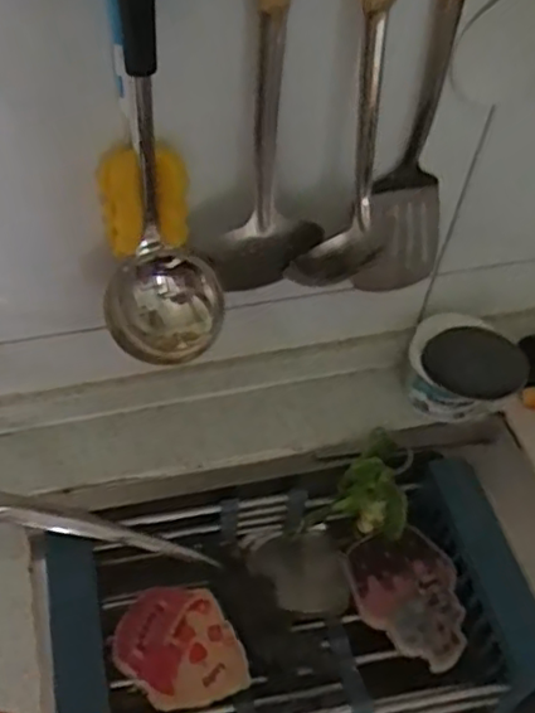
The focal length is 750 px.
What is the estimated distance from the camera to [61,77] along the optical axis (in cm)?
44.1

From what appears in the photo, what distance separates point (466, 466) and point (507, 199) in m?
0.238

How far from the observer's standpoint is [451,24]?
0.500m

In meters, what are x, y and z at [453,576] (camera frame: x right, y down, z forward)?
(0.160, 0.190, 0.675)

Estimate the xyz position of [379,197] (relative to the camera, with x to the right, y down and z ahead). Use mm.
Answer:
(87, -126, 605)

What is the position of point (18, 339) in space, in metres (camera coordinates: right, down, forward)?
(-0.210, -0.014, 0.615)

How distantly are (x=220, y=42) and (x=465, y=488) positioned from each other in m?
0.435

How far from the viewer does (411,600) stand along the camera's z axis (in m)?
0.672

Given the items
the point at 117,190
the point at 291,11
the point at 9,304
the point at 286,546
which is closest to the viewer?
the point at 291,11

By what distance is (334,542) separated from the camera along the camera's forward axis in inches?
29.16

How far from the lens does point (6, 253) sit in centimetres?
54.9

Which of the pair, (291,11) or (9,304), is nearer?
(291,11)

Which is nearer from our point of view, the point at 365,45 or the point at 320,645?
the point at 365,45

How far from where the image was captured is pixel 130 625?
24.87 inches

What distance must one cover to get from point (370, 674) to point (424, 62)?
490mm

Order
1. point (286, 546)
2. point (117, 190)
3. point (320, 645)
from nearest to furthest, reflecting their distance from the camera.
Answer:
1. point (117, 190)
2. point (320, 645)
3. point (286, 546)

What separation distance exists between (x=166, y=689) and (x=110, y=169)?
1.345ft

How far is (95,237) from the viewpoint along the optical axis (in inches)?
22.06

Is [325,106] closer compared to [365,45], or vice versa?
[365,45]

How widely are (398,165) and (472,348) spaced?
6.89 inches

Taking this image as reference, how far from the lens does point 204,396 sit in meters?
0.722

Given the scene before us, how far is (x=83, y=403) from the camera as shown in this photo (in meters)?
0.685

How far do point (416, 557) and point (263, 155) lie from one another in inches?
15.11
